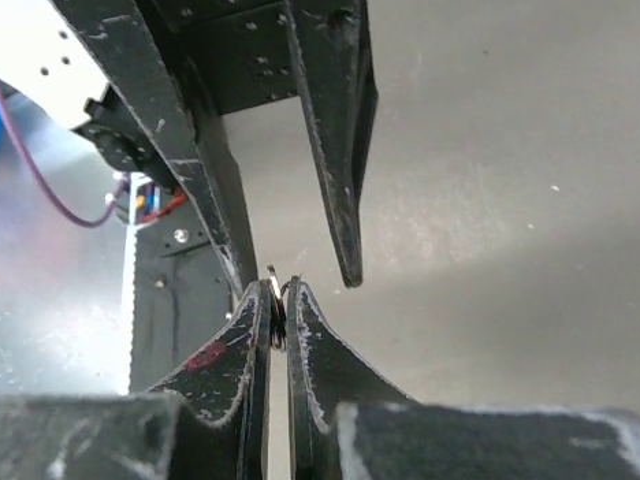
**Less than 26 cm between the lens and the spot at pixel [475, 40]?**
no

**Which is the closer of the two, the spot at pixel [491, 237] or the spot at pixel [211, 189]?**
spot at pixel [211, 189]

**How far is the spot at pixel [151, 348] from me, looking through this camera? [centimetres] Number only.**
50.6

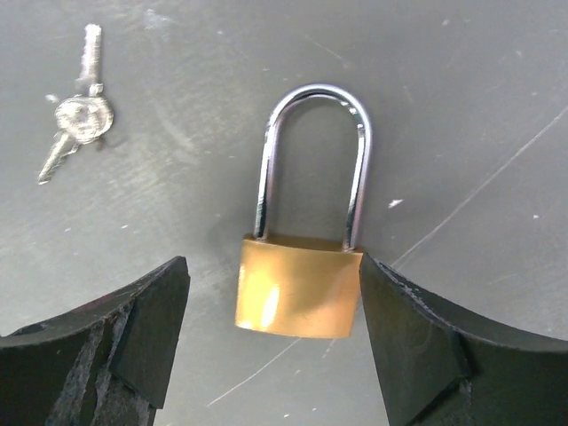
**Less than 9 cm between the lens and the spot at pixel [296, 39]?**
no

**Which is the closer of the two, the spot at pixel [164, 203] or the spot at pixel [185, 374]?**
spot at pixel [164, 203]

**How far is the spot at pixel [103, 84] from me, looking through this camera? [centimetres] Number only.**
14.8

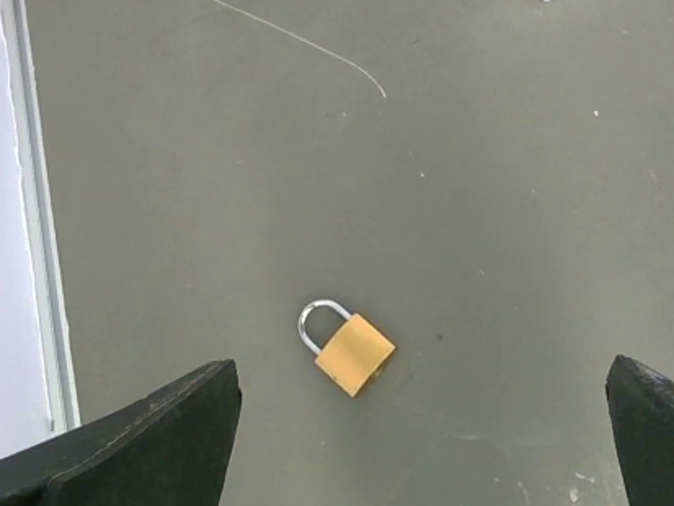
**Less than 20 cm between the lens and the spot at pixel [162, 146]?**
no

**Which is the closer of the two, the spot at pixel [0, 237] or the spot at pixel [253, 190]?**
spot at pixel [253, 190]

**How far is the spot at pixel [465, 111] from me, looking through this camera? [centimetres] Number only.**
37.7

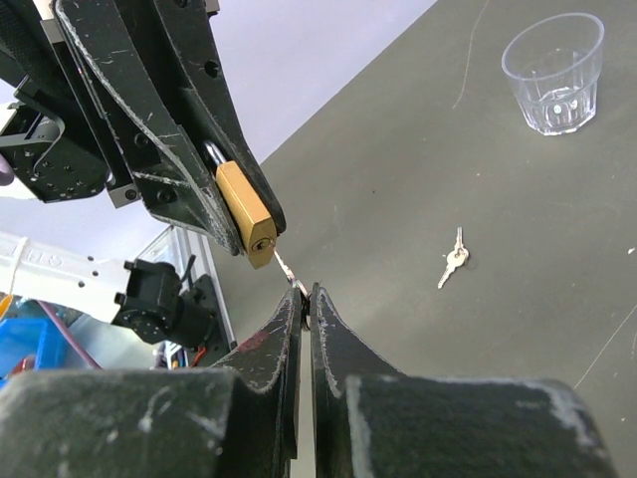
**Less than 45 cm between the lens and the spot at pixel [26, 49]?**
yes

**Which is the closer of the two, the spot at pixel [14, 53] or the spot at pixel [554, 203]?**
spot at pixel [14, 53]

**How far is the spot at pixel [148, 21] from me, looking through this camera? [centimetres] Number only.**
17.5

